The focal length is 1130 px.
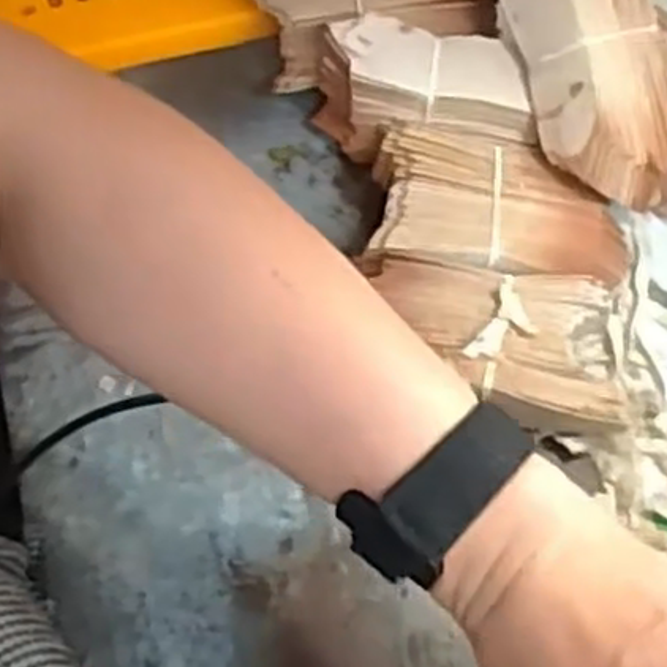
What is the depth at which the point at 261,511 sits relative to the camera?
1.662 ft

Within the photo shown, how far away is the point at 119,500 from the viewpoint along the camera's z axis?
0.507m

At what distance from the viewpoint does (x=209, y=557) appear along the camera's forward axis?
1.635ft

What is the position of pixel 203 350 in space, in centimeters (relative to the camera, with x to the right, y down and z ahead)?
(-3.8, 0.5, 33.1)

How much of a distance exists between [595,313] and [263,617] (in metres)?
0.197

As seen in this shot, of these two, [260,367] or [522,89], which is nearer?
[260,367]

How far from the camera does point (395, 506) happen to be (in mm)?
320

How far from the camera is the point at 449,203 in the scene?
0.527 meters

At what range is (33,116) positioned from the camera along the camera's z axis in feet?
1.018

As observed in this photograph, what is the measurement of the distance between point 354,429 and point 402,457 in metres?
0.016

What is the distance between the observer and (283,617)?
48.7cm

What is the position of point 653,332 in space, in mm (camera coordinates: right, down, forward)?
(153, -1, 546)

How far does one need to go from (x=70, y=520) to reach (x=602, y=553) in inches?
10.50

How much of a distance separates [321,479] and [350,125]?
264 mm

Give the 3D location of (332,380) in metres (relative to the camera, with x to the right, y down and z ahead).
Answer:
(0.000, 0.013, 0.323)

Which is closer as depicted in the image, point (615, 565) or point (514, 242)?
point (615, 565)

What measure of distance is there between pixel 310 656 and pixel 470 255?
189mm

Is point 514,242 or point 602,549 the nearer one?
point 602,549

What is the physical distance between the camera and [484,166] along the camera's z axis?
53.5cm

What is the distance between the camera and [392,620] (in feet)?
1.603

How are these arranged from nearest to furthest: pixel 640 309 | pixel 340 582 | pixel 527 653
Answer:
pixel 527 653, pixel 340 582, pixel 640 309

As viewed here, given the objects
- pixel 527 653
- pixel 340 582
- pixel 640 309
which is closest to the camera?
pixel 527 653

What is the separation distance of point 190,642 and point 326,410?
199 mm
